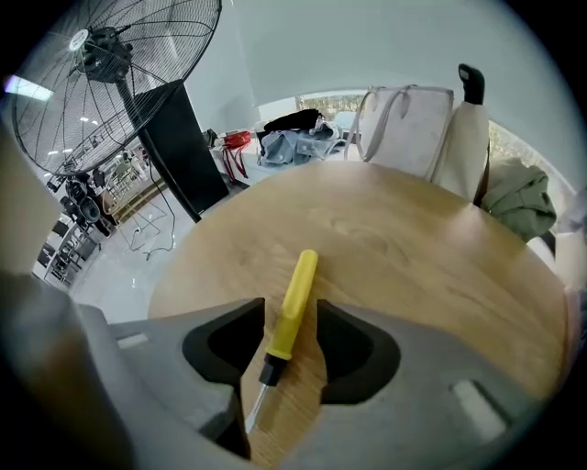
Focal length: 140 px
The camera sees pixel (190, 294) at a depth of 5.2 inches.
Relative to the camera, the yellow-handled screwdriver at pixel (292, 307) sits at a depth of 3.7 inches.
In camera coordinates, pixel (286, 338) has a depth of 3.2 inches.
